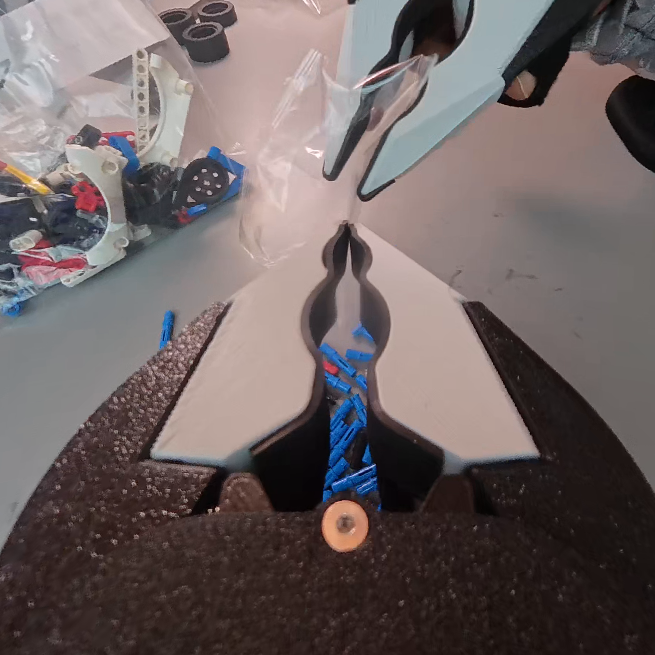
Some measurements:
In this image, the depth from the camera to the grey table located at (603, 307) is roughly 21.6cm.
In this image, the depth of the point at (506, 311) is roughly 22.3cm.
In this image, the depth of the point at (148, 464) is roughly 6.9cm.
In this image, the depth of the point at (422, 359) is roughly 8.2cm.
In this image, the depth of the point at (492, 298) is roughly 22.8cm.
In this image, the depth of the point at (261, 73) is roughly 37.3cm.
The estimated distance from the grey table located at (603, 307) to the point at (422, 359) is 19.2cm.
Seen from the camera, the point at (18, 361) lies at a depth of 24.9cm.
